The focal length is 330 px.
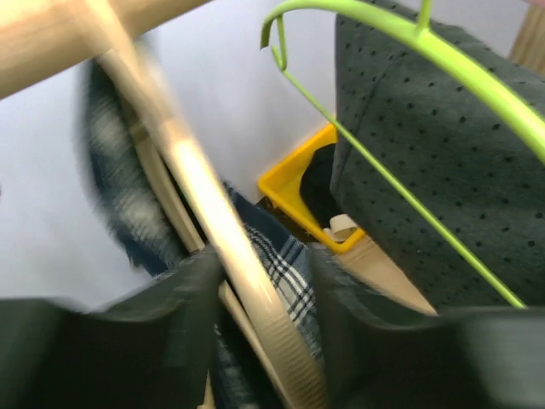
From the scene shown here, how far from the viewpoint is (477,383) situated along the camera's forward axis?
3.3 cm

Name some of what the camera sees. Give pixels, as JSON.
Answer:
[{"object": "hanger", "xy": [213, 230]}]

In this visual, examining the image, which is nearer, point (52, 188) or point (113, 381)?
point (113, 381)

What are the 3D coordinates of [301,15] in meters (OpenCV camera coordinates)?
(0.047, -0.323, 0.554)

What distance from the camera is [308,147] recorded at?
2.441ft

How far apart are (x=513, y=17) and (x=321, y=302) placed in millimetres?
641

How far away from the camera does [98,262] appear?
1.801 ft

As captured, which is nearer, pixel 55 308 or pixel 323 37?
pixel 55 308

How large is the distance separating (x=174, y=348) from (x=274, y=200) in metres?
0.633

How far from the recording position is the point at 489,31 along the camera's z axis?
1.823 feet

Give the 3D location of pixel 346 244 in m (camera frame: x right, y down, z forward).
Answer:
(0.128, 0.065, 0.589)

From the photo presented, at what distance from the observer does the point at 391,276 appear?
1.899 feet

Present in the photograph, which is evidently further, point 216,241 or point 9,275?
point 9,275

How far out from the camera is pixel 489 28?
21.77 inches

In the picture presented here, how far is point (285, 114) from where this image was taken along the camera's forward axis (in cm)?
65.9

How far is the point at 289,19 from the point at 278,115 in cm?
16.8

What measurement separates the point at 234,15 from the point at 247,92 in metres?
0.122

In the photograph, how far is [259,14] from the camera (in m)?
0.499
